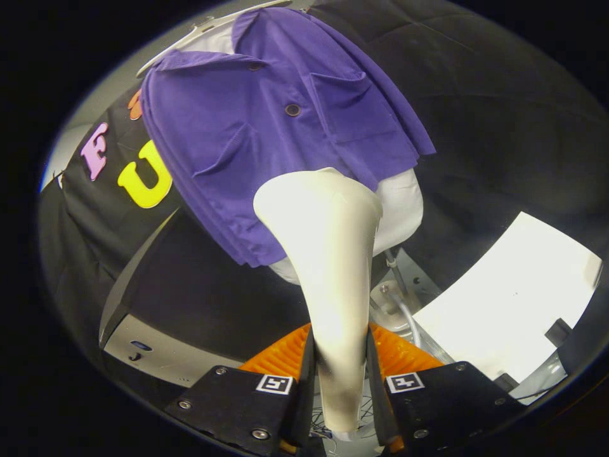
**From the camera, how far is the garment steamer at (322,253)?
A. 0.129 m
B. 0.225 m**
A.

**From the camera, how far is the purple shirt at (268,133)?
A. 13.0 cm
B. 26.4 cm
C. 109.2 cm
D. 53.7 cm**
B.

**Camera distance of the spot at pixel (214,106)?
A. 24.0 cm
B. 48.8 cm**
A.

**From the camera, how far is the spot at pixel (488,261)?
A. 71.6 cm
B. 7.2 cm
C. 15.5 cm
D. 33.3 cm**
D.

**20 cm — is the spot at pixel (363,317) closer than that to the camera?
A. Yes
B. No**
A.

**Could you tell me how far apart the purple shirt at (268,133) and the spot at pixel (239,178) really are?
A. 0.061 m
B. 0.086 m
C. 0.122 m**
B.

